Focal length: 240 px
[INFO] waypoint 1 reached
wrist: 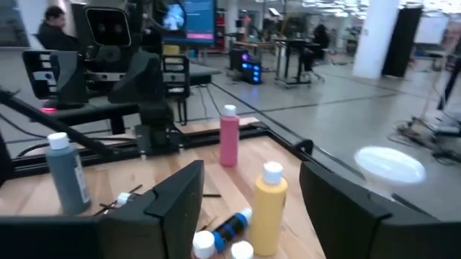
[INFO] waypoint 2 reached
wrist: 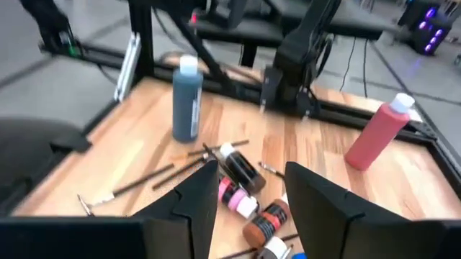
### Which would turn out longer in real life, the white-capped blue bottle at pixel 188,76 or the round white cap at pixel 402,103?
the white-capped blue bottle

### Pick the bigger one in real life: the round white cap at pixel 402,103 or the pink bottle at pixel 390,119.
the pink bottle

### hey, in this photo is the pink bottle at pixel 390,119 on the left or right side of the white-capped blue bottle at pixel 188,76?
right

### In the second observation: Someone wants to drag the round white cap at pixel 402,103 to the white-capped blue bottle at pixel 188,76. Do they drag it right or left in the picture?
left

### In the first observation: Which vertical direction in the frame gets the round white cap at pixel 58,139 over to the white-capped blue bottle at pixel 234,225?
down

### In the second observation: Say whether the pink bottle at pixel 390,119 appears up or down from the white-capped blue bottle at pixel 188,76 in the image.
down

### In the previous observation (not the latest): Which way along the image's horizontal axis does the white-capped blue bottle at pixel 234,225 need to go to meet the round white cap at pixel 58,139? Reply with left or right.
left

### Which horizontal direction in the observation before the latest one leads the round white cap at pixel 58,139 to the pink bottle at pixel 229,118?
right

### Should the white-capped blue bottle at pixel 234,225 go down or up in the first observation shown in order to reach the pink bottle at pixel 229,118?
up

